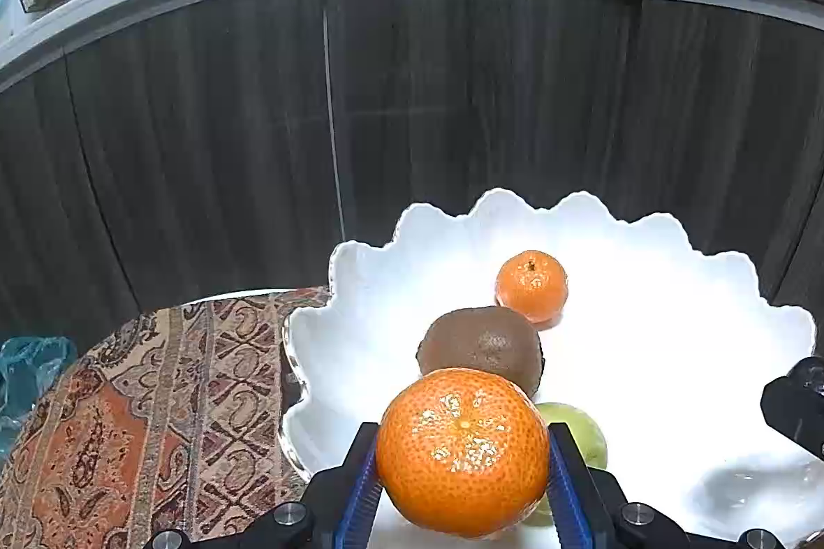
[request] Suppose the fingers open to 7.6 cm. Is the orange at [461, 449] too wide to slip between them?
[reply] no
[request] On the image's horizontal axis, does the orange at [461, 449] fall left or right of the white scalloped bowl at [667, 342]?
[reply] left
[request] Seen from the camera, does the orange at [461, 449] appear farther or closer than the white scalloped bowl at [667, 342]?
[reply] closer
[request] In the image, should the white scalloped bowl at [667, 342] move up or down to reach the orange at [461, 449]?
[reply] down
